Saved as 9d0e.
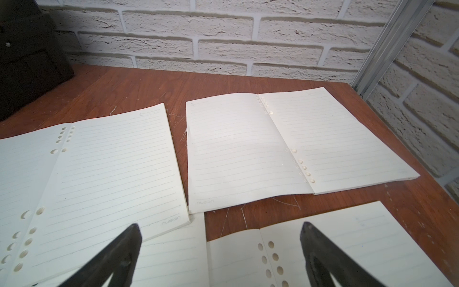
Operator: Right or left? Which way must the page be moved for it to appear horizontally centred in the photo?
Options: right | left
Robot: left
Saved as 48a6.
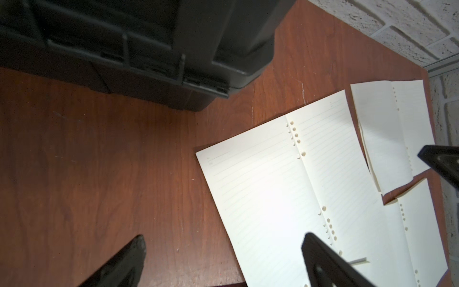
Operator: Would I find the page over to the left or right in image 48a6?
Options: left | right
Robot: right
